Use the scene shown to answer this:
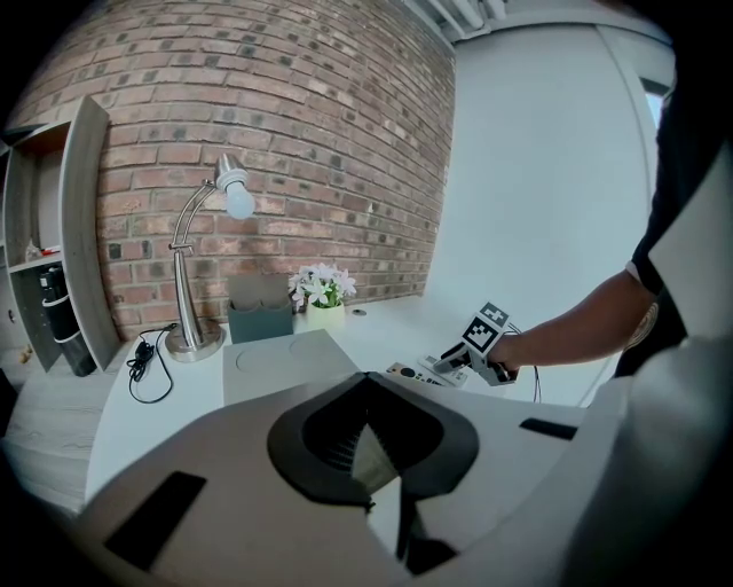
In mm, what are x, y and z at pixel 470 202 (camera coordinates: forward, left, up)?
(804, -583, 486)

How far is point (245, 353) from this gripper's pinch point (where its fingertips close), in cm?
31.6

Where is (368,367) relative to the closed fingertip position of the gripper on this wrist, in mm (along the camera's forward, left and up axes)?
(287, -2, -133)

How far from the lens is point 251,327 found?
0.381 m

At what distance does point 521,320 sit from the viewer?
683 mm

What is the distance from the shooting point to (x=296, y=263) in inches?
20.86

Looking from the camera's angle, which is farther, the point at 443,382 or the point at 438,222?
the point at 438,222

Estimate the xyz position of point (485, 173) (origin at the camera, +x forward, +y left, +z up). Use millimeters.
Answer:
(713, -651, 631)

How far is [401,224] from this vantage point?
75.9cm

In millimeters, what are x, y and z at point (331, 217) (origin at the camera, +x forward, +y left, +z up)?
(549, 109, 247)

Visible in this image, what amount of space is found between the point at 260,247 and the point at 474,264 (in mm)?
979

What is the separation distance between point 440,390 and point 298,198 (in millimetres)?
556

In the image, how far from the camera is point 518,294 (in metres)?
0.690

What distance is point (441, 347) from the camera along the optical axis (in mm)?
521

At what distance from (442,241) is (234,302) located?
3.406 feet

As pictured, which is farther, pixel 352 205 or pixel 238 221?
pixel 352 205

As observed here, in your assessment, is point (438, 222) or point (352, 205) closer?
point (352, 205)

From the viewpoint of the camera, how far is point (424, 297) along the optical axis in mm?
1026

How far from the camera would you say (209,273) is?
37.7cm

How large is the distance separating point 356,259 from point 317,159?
0.377m

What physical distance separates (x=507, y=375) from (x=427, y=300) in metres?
0.719

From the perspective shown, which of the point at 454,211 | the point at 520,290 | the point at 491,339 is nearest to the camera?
the point at 491,339

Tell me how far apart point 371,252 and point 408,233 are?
243 mm

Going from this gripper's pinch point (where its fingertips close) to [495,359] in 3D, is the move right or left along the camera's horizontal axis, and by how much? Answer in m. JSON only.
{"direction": "right", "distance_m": 0.243}

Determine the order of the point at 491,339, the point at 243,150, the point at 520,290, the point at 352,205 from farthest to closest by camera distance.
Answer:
1. the point at 520,290
2. the point at 352,205
3. the point at 243,150
4. the point at 491,339

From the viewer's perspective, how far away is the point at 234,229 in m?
0.386

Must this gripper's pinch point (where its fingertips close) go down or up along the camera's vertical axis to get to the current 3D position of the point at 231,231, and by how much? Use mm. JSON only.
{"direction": "up", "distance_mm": 213}
